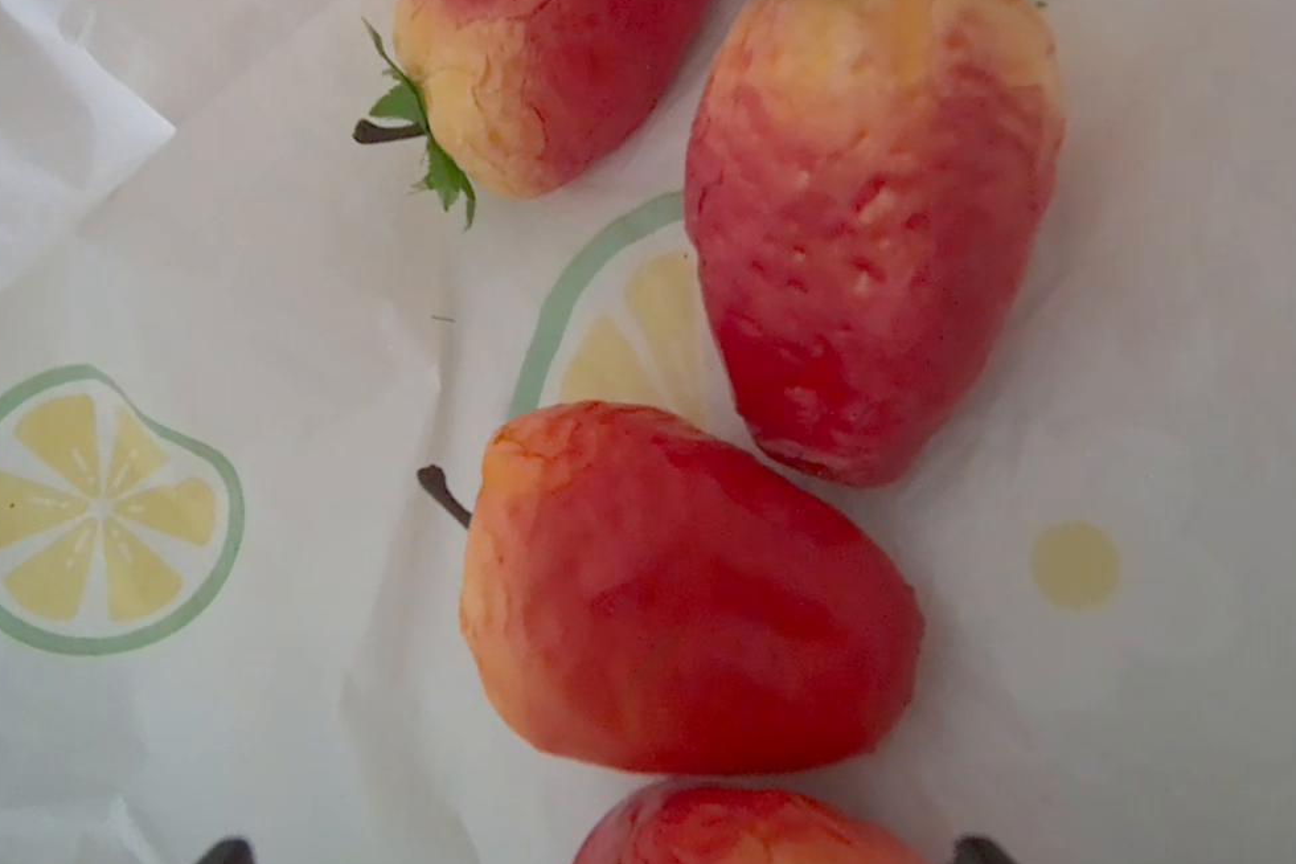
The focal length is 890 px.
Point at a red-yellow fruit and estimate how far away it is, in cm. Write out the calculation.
Pixel: (692, 626)
Edge pixels: (466, 562), (920, 632)
Apparent span = sqrt((920 - 466)**2 + (632 - 562)**2) = 459 px
True span ~ 7.0 cm
Depth = focal length * true span / apparent span = 890 * 7.0 / 459 = 13.6 cm
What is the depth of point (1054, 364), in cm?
13.7
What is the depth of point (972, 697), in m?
0.14
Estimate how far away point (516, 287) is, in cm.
20.0
